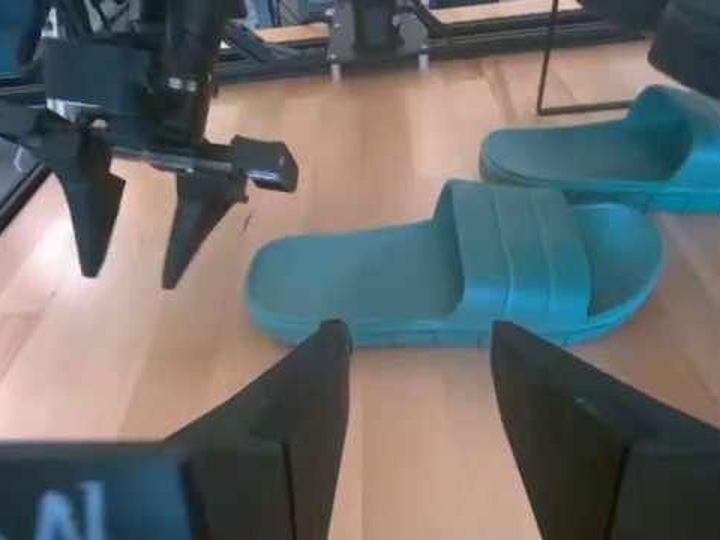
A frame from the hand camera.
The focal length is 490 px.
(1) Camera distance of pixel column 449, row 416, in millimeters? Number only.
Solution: 266
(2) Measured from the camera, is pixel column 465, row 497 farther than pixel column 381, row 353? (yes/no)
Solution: no
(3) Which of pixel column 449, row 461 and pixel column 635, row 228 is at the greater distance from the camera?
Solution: pixel column 635, row 228
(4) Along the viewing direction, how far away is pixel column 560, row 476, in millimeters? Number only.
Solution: 74
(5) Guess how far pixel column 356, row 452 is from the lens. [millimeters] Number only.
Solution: 260
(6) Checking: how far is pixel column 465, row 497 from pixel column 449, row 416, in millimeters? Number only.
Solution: 44
